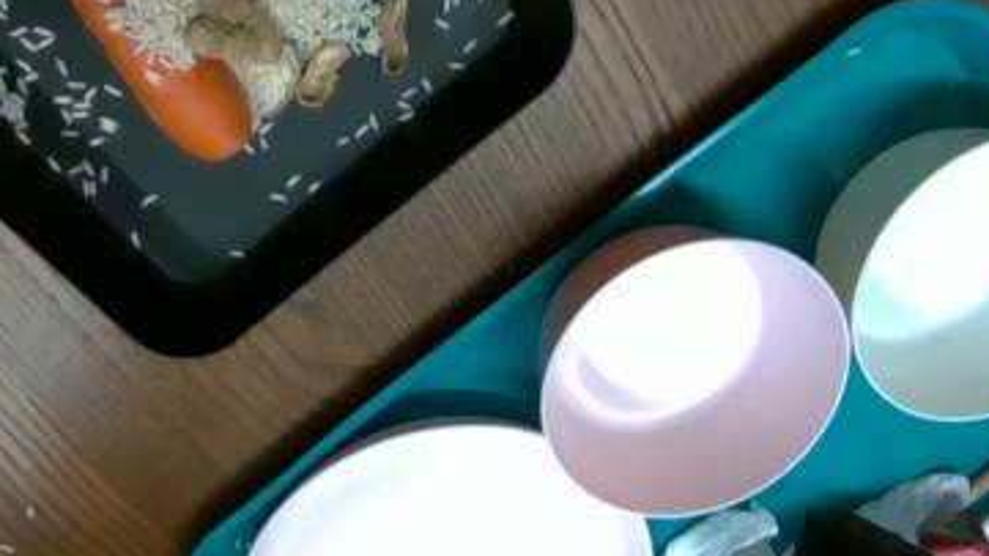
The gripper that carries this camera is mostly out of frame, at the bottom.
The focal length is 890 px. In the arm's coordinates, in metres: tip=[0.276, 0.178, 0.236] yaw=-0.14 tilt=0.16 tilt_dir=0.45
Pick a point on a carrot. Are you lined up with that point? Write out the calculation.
Carrot: pixel (193, 99)
Spot straight below the gripper: (278, 84)
Offset right in the image ≈ -0.028 m
Offset up in the image ≈ 0.000 m
Image right, in the arm's axes = (cos(yaw), sin(yaw)) = (cos(-0.14), sin(-0.14)) = (0.990, -0.140)
Image up, in the arm's axes = (-sin(yaw), cos(yaw)) = (0.140, 0.990)
Move = offset right × image right + offset up × image up = -0.028 × (0.990, -0.140) + 0.000 × (0.140, 0.990) = (-0.028, 0.004) m
Goal = tip + move = (0.276, 0.178) + (-0.028, 0.004) = (0.248, 0.182) m
Distance to move = √((-0.028)² + 0.004²) = 0.028 m
Lined up (within 0.02 m)? 0.028 ≥ 0.02, so no
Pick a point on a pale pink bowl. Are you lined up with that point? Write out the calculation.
Pale pink bowl: pixel (691, 321)
Spot straight below the gripper: (278, 84)
Offset right in the image ≈ 0.165 m
Offset up in the image ≈ -0.099 m
Image right, in the arm's axes = (cos(yaw), sin(yaw)) = (cos(-0.14), sin(-0.14)) = (0.990, -0.140)
Image up, in the arm's axes = (-sin(yaw), cos(yaw)) = (0.140, 0.990)
Move = offset right × image right + offset up × image up = 0.165 × (0.990, -0.140) + (-0.099) × (0.140, 0.990) = (0.149, -0.121) m
Goal = tip + move = (0.276, 0.178) + (0.149, -0.121) = (0.425, 0.057) m
Distance to move = √(0.149² + (-0.121)²) = 0.192 m
Lined up (within 0.02 m)? 0.192 ≥ 0.02, so no
